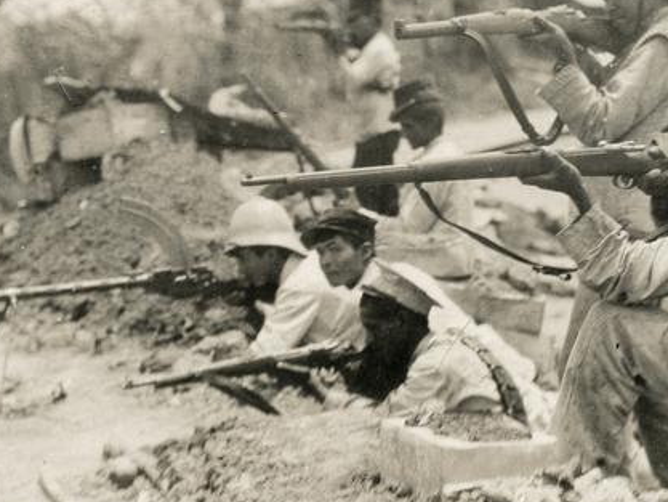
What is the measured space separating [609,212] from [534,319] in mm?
2052

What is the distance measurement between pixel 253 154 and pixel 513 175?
925cm

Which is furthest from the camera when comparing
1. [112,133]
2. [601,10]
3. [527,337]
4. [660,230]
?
[112,133]

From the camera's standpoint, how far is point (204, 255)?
29.4 ft

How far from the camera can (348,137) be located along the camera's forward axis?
15.9 m

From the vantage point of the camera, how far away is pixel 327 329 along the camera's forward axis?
5.75 m

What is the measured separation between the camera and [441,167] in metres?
3.98

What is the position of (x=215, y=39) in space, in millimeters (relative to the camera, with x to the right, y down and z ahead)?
(-1821, -3268, 16484)

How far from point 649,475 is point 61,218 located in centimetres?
748

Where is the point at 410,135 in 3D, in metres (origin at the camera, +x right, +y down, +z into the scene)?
(0.49, -0.73, 6.65)

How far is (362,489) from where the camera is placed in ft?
12.5

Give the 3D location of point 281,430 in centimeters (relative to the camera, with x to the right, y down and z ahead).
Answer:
(-23, 80, 476)

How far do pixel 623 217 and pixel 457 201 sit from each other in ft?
6.33

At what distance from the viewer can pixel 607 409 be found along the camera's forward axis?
3.78 metres

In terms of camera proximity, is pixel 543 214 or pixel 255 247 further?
pixel 543 214

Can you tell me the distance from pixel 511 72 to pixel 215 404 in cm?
1306

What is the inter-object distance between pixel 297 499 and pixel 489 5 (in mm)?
16642

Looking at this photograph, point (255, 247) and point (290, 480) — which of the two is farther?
point (255, 247)

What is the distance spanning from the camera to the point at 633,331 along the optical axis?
367 cm

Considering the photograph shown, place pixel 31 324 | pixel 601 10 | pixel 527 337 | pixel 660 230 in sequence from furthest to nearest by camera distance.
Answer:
1. pixel 31 324
2. pixel 527 337
3. pixel 601 10
4. pixel 660 230

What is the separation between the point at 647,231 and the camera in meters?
4.40

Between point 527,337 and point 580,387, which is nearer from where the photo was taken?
point 580,387

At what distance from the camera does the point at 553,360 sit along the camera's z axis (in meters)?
6.59
